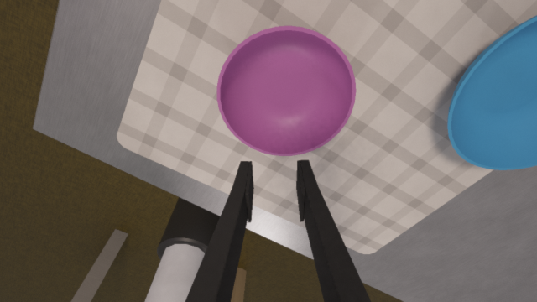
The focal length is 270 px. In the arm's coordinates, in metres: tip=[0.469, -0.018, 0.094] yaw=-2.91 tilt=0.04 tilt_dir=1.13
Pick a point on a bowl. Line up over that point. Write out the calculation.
Bowl: pixel (286, 91)
Spot straight below the gripper: (276, 82)
Error right in the image ≈ 0.009 m
Error up in the image ≈ -0.009 m
Image right, in the arm's axes = (cos(yaw), sin(yaw)) = (cos(-2.91), sin(-2.91)) = (-0.973, -0.230)
Image up, in the arm's axes = (-sin(yaw), cos(yaw)) = (0.230, -0.973)
Move = error right × image right + error up × image up = 0.009 × (-0.973, -0.230) + (-0.009) × (0.230, -0.973) = (-0.011, 0.007) m
New position = tip + move = (0.469, -0.018) + (-0.011, 0.007) = (0.458, -0.011) m
Length of the move = √((-0.011)² + 0.007²) = 0.013 m
Lined up already (within 0.02 m)? 0.013 < 0.02, so yes
